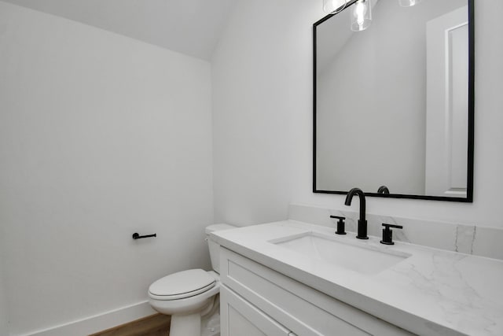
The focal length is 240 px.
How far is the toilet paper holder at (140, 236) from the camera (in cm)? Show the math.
Edges: (132, 236), (156, 234)
Real size ~ 19.0 cm
Size in pixels = sqrt((156 - 132)**2 + (236 - 234)**2) = 24 px
Depth = focal length * real size / size in pixels = 240 * 19.0 / 24 = 190.0 cm
